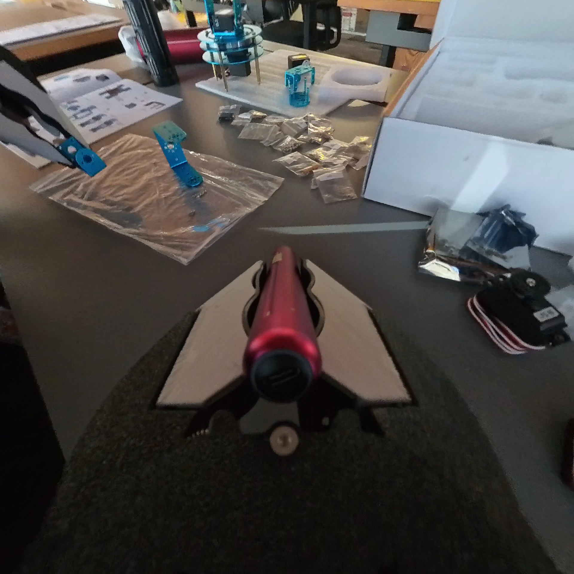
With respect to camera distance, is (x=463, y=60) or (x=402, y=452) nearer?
(x=402, y=452)

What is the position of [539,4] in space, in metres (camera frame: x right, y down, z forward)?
(0.292, -0.328, 0.279)

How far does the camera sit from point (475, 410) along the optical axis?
0.16 metres

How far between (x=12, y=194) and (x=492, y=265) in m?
0.58

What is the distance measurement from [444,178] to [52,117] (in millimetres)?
432

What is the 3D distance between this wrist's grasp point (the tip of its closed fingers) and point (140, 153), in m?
0.37

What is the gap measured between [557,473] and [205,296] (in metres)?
0.27

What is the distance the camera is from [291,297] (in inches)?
3.06

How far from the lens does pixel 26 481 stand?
220mm

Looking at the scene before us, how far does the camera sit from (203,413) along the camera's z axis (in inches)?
2.46

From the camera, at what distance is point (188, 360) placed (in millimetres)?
74

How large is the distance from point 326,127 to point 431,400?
16.81 inches

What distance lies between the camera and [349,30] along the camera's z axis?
338.8 cm

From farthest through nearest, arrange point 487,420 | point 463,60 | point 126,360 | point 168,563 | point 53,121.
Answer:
point 463,60 > point 53,121 > point 126,360 > point 487,420 > point 168,563

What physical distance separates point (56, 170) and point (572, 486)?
2.042 feet

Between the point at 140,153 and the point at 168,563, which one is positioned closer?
the point at 168,563

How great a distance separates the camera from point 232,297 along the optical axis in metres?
0.10

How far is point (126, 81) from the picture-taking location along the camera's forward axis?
54.2 centimetres

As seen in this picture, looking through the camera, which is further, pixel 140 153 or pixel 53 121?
pixel 140 153

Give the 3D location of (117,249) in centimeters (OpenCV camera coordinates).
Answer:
(-18.5, -4.1, 26.3)

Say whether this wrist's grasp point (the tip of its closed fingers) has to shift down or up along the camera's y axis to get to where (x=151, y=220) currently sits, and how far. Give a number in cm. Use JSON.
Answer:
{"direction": "up", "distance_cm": 6.4}

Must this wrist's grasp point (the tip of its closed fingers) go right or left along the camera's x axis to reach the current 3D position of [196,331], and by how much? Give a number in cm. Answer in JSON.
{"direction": "left", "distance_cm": 3.1}

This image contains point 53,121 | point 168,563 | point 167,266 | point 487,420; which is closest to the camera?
point 168,563

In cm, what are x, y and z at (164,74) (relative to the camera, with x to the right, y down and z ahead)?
(-26.3, -45.7, 51.7)

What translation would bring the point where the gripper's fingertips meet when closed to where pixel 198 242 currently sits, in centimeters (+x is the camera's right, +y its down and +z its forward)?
(-9.6, -3.3, 10.9)

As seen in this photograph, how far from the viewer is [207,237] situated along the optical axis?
0.867ft

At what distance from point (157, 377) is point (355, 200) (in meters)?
0.28
